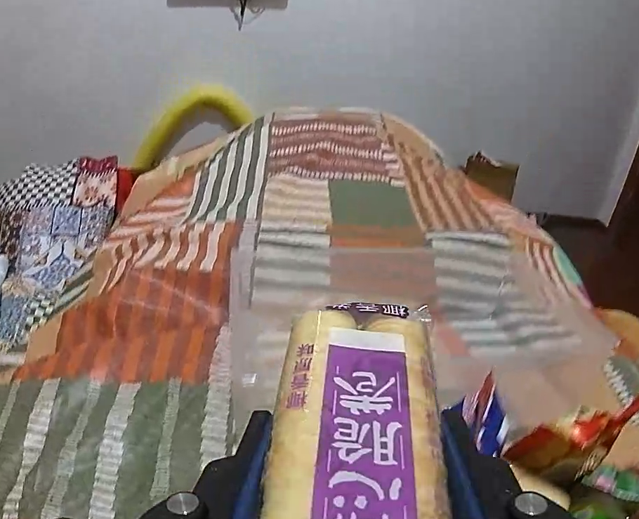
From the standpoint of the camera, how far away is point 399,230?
1.707 ft

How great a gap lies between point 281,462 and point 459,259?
1.438ft

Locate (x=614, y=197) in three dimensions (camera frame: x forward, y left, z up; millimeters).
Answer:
(2039, -1667, 409)

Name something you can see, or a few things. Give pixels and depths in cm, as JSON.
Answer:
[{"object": "bed", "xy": [92, 422], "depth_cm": 24.7}, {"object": "purple label", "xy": [359, 457], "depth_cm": 8.9}]

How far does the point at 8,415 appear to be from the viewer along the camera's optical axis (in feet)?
0.80

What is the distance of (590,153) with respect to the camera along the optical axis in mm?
1922

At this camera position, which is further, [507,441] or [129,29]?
[129,29]

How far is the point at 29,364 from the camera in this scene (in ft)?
0.96

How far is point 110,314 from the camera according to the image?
0.37m

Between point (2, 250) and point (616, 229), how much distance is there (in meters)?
2.68

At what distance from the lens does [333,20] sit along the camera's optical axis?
1.40m

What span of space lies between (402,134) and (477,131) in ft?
3.81

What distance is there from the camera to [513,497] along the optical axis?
69 mm

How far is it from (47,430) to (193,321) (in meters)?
0.17

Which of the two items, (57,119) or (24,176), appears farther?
(57,119)

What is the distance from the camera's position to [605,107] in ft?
5.83

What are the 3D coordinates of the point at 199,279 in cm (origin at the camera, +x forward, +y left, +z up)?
(41.1, 11.7, -1.7)

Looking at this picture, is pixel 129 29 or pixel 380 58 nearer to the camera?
pixel 129 29
